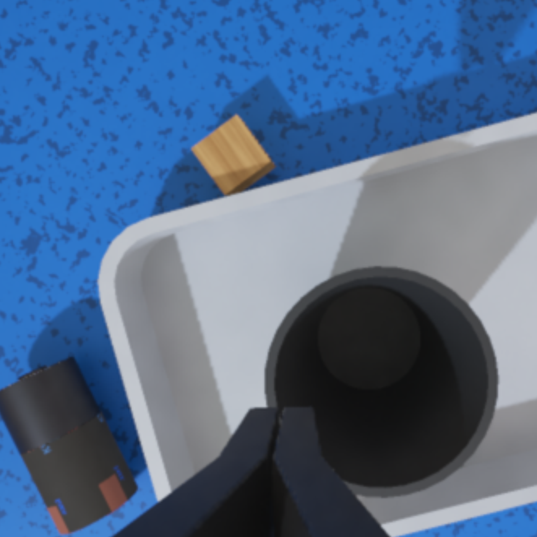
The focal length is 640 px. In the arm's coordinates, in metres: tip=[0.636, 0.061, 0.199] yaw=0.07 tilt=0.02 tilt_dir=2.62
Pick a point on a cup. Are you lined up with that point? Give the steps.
Cup: pixel (386, 377)
Where the gripper would land: (307, 358)
Error right in the image: about 0.031 m
Error up in the image: about -0.013 m
Image right, in the arm's axes = (cos(yaw), sin(yaw)) = (cos(0.07), sin(0.07)) = (0.998, 0.070)
Image up, in the arm's axes = (-sin(yaw), cos(yaw)) = (-0.070, 0.998)
Move = error right * image right + error up * image up = 0.031 * (0.998, 0.070) + (-0.013) * (-0.070, 0.998) = (0.032, -0.011) m
Goal = tip + move = (0.636, 0.061) + (0.032, -0.011) = (0.668, 0.050) m
Distance to move = sqrt(0.032^2 + (-0.011)^2) = 0.034 m
Lined up (within 0.02 m)? 0.034 >= 0.02, so no
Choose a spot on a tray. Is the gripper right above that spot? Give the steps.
Tray: pixel (492, 229)
Where the gripper would land: (307, 358)
Error right in the image: about 0.075 m
Error up in the image: about 0.046 m
Image right, in the arm's axes = (cos(yaw), sin(yaw)) = (cos(0.07), sin(0.07)) = (0.998, 0.070)
Image up, in the arm's axes = (-sin(yaw), cos(yaw)) = (-0.070, 0.998)
Move = error right * image right + error up * image up = 0.075 * (0.998, 0.070) + 0.046 * (-0.070, 0.998) = (0.072, 0.051) m
Goal = tip + move = (0.636, 0.061) + (0.072, 0.051) = (0.708, 0.112) m
Distance to move = sqrt(0.072^2 + 0.051^2) = 0.088 m
Lined up (within 0.02 m)? 0.088 >= 0.02, so no
